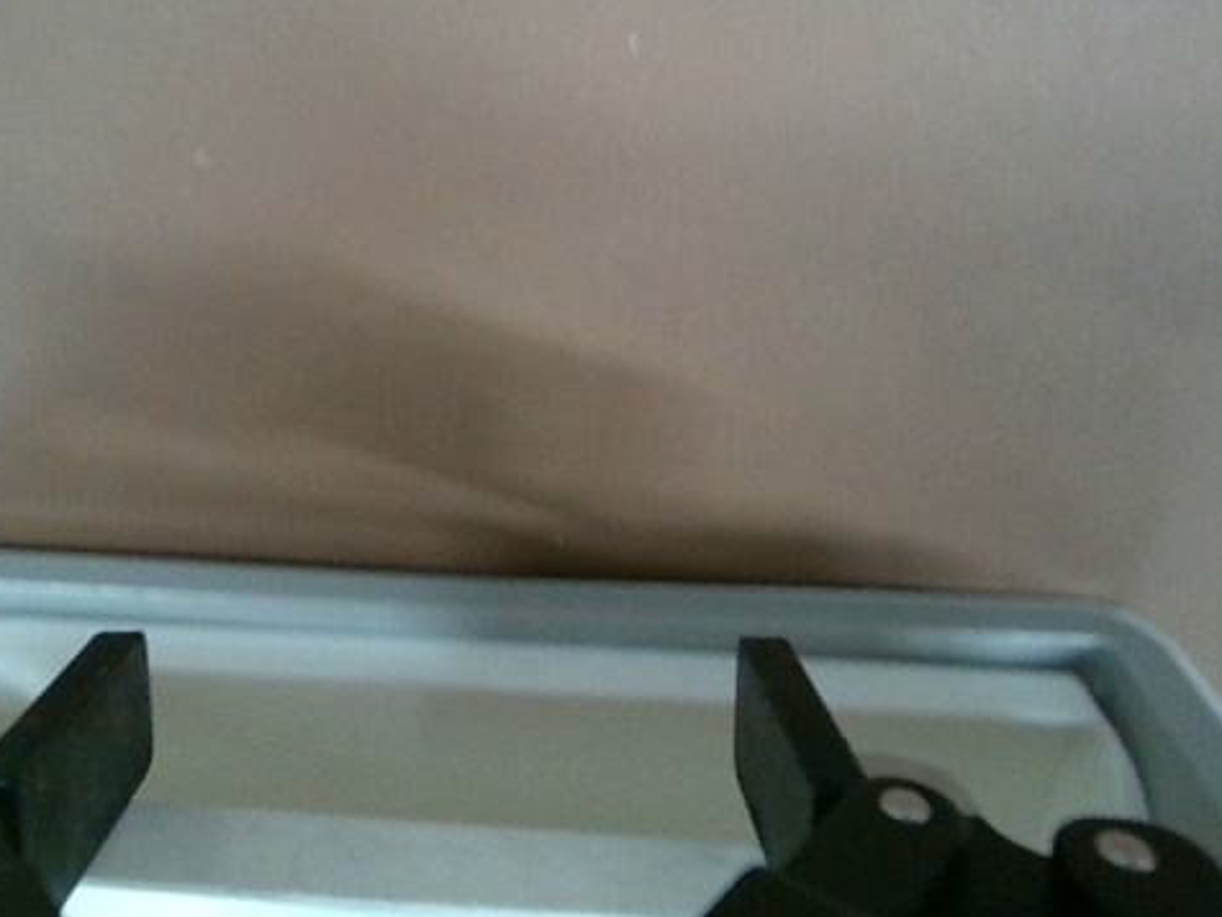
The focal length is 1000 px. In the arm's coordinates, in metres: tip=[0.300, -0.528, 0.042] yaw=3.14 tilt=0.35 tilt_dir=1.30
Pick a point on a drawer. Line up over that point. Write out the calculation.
Drawer: at (499, 599)
Where the gripper would land: (443, 693)
Gap right in the picture ≈ 0.005 m
Gap up in the picture ≈ -0.017 m, after correcting for the viewing angle (in raw pixels, the point is above the landing spot)
Picture right, in the arm's axes = (cos(yaw), sin(yaw)) = (cos(3.14), sin(3.14)) = (-1.000, 0.002)
Picture up, in the arm's axes = (-sin(yaw), cos(yaw)) = (-0.002, -1.000)
Move = gap right × picture right + gap up × picture up = 0.005 × (-1.000, 0.002) + (-0.017) × (-0.002, -1.000) = (-0.005, 0.017) m
Target = tip + move = (0.300, -0.528) + (-0.005, 0.017) = (0.295, -0.511) m
Length of the move = √((-0.005)² + 0.017²) = 0.018 m
Lined up to begin with (within 0.02 m)? 0.018 < 0.02, so yes
